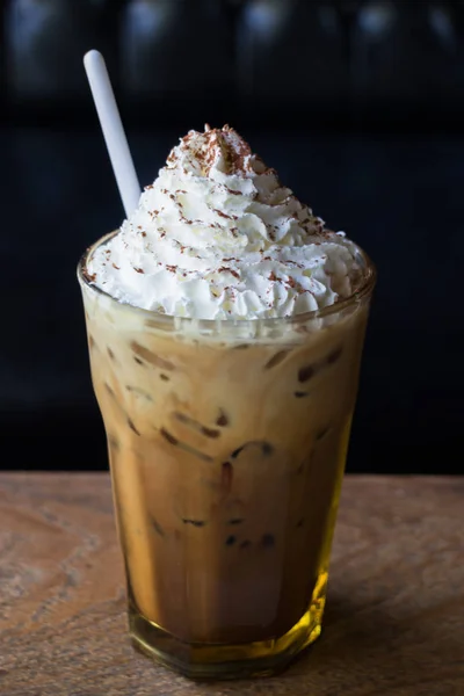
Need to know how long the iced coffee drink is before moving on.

Approx. 16.7cm

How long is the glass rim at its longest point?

Approx. 8.8cm

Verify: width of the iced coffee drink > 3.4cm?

Yes

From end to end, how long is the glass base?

Approx. 6.0cm

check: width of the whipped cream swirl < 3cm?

No

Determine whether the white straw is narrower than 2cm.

Yes

